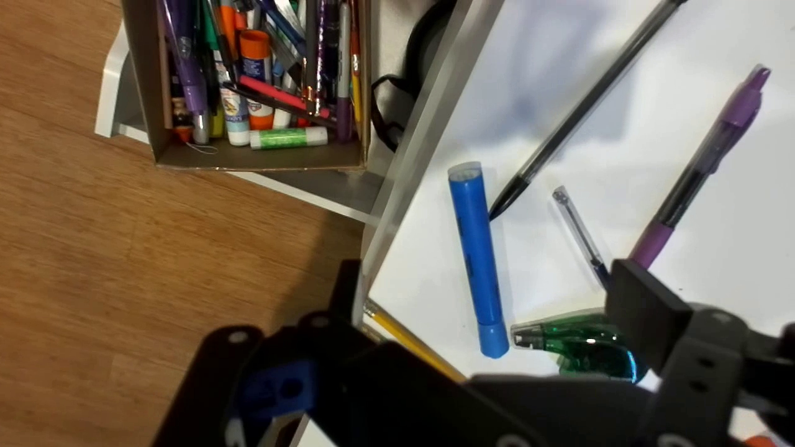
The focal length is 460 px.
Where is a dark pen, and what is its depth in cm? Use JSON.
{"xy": [525, 179], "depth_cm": 24.2}
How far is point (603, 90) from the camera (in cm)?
22.6
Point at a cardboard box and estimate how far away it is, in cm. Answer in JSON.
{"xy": [335, 156], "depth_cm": 46.3}
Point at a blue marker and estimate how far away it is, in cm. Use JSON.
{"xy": [467, 190], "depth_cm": 23.0}
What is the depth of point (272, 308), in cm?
117.0
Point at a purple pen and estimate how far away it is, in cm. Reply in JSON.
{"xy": [741, 109], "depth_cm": 22.7}
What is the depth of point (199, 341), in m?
1.21
